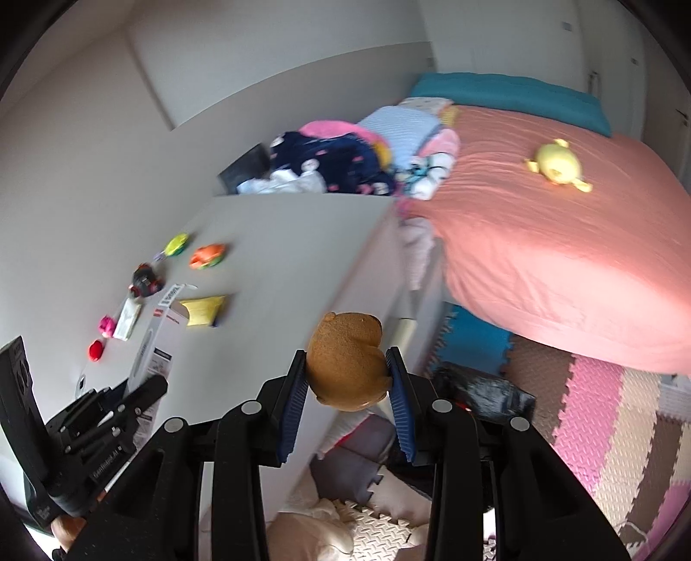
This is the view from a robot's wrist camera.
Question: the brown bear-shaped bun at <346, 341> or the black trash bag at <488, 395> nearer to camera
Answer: brown bear-shaped bun

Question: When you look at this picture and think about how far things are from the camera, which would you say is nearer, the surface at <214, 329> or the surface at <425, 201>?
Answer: surface at <214, 329>

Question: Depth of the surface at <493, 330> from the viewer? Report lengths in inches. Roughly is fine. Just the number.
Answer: 37

